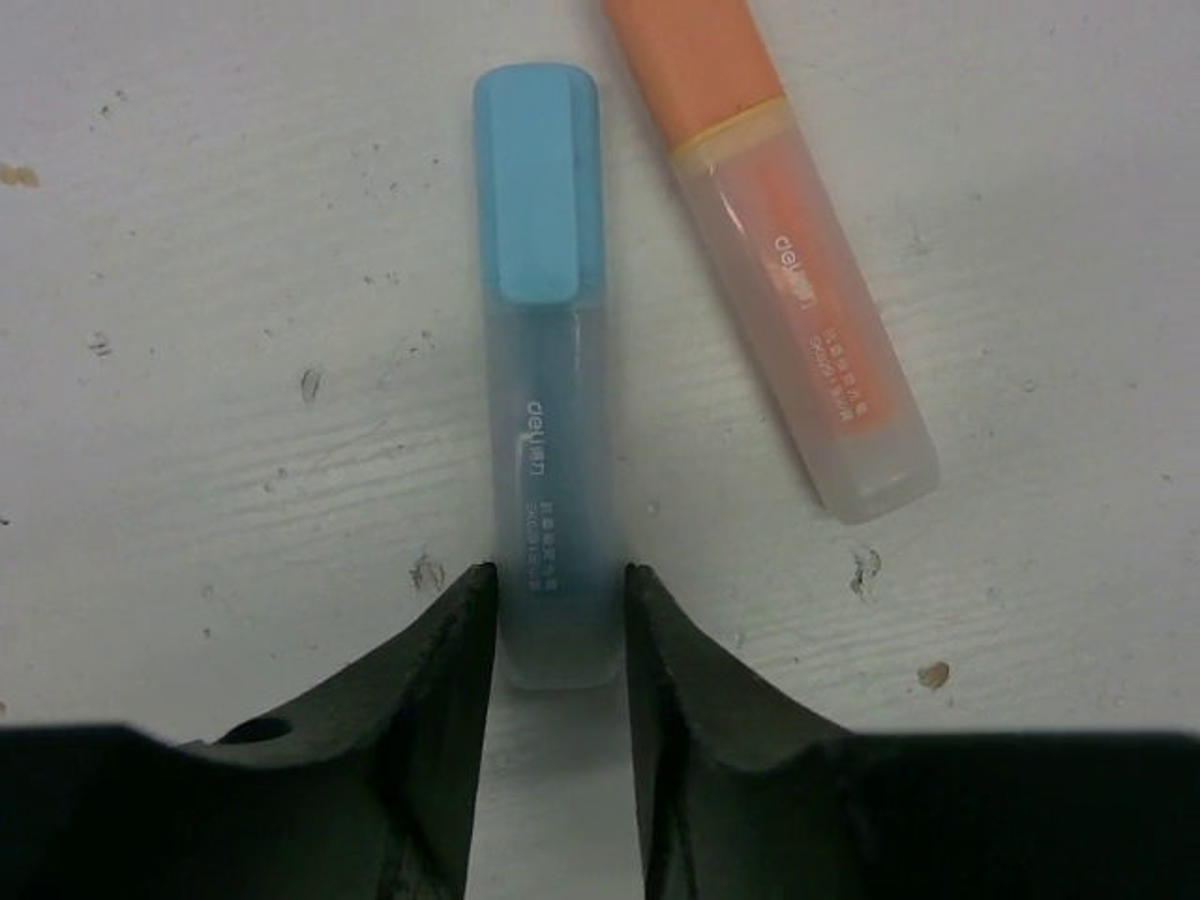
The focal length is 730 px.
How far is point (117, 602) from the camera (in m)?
0.152
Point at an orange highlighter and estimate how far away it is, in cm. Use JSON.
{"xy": [698, 57], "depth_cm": 12.7}
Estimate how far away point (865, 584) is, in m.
0.150
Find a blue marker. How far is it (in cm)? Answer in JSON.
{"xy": [535, 111], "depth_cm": 12.8}
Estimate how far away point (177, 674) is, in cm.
15.3
